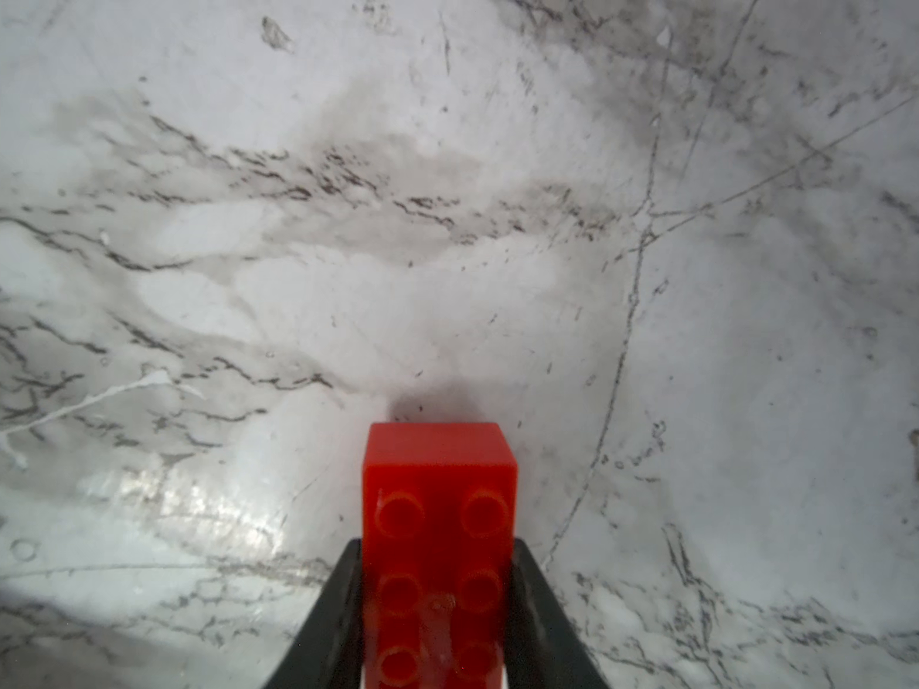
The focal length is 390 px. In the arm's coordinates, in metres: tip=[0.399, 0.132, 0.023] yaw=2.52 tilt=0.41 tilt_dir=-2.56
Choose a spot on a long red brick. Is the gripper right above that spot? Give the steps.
Long red brick: at (440, 469)
Where the gripper would land: (440, 565)
Error right in the image ≈ -0.003 m
Error up in the image ≈ 0.028 m
Image right, in the arm's axes = (cos(yaw), sin(yaw)) = (cos(2.52), sin(2.52)) = (-0.813, 0.582)
Image up, in the arm's axes = (-sin(yaw), cos(yaw)) = (-0.582, -0.813)
Move = error right × image right + error up × image up = -0.003 × (-0.813, 0.582) + 0.028 × (-0.582, -0.813) = (-0.014, -0.025) m
New position = tip + move = (0.399, 0.132) + (-0.014, -0.025) = (0.385, 0.107) m
Distance to move = √((-0.014)² + (-0.025)²) = 0.029 m
Lined up (within 0.02 m)? 0.029 ≥ 0.02, so no
